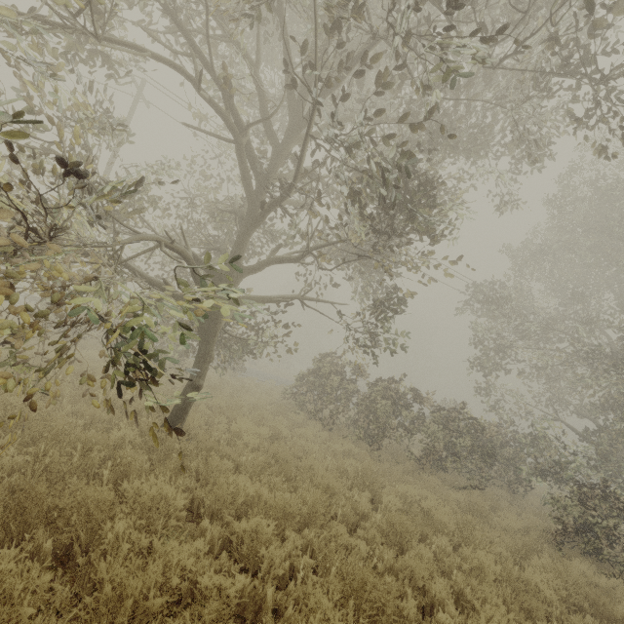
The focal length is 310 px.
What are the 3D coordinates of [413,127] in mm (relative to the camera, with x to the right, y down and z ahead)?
(1443, -2616, 4418)

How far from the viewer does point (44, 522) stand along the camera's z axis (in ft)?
10.7

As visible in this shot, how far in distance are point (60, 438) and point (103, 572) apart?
2983 millimetres

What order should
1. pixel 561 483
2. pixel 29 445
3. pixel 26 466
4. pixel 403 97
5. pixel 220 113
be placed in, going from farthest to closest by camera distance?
pixel 561 483 → pixel 403 97 → pixel 220 113 → pixel 29 445 → pixel 26 466

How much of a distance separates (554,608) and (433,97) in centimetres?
830

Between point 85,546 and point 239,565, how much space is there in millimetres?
1746

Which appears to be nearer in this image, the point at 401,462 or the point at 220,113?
the point at 220,113

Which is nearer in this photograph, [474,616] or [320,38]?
[474,616]

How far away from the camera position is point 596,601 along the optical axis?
5.61m

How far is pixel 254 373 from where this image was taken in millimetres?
24859

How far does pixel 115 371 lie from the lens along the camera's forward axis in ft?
10.7

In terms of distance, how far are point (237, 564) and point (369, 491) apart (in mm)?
4655

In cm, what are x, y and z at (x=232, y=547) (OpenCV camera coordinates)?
(-112, 332, 440)

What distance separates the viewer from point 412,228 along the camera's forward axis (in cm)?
624

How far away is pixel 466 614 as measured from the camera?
14.8ft

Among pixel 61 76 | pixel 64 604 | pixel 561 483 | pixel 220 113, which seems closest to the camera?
pixel 64 604

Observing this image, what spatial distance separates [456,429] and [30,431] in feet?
38.1

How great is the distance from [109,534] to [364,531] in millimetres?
4363

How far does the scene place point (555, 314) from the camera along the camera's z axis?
51.5ft

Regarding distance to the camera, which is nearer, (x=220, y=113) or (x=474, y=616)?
(x=474, y=616)

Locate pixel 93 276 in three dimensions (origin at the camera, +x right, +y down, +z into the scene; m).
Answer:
(-2.35, -0.38, 3.35)

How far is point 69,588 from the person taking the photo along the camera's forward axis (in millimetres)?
3033

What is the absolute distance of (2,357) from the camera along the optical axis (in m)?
7.67
